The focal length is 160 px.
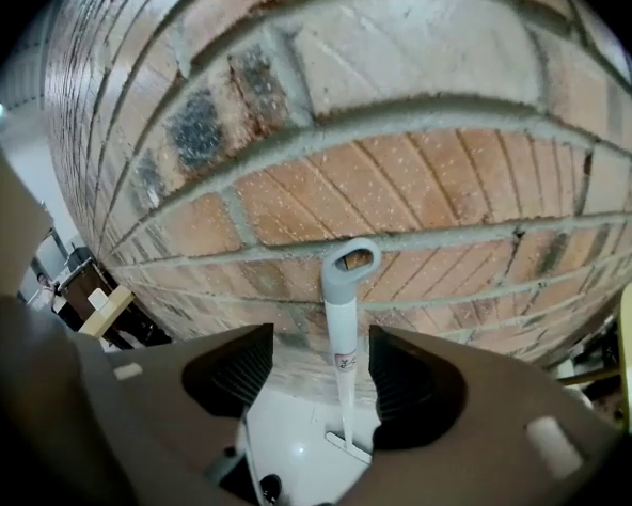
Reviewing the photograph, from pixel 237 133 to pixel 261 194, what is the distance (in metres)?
0.04

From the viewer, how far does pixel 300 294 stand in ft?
0.45

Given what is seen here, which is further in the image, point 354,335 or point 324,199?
point 354,335

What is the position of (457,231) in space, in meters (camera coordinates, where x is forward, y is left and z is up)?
(0.071, -0.078, 0.012)

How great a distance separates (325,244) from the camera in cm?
9.9

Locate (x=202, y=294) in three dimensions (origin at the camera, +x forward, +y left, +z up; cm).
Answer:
(20.3, 16.3, -6.0)

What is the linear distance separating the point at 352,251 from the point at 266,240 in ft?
0.19

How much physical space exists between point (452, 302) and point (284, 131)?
162 millimetres

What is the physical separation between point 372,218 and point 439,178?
0.126 ft

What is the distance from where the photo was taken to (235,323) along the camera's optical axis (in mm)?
234

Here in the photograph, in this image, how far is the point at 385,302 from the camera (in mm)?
119

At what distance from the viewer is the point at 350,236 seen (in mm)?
91

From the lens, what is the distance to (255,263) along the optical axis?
0.13 meters

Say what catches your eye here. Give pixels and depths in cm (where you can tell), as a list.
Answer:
- floor [290,448]
- broom [343,330]: 10.7 cm
- wall [440,180]: 6.0 cm

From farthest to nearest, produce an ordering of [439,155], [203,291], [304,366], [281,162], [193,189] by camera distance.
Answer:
[304,366], [203,291], [193,189], [281,162], [439,155]

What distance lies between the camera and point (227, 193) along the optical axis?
93 mm

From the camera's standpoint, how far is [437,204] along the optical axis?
0.219 ft
